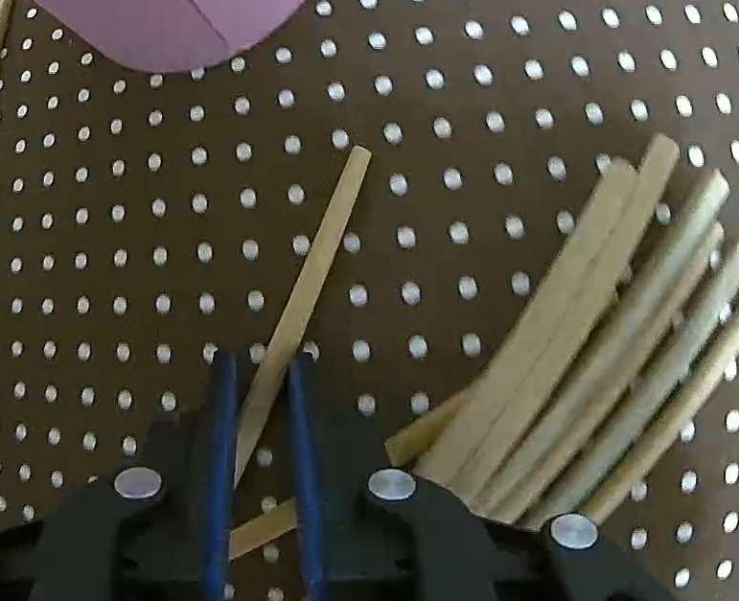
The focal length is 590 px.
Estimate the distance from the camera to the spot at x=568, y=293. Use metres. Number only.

0.110

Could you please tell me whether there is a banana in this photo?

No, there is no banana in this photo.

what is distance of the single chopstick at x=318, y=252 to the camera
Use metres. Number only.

0.119

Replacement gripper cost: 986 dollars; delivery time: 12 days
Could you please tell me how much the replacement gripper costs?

The replacement gripper costs 986 dollars.

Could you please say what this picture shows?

A gripper with blue-edged fingers is positioned around a thin wooden stick on a brown surface with white dots, with more sticks to the right and part of a pink object at the top.

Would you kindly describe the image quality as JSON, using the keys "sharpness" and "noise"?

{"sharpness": "somewhat soft", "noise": "some graininess"}

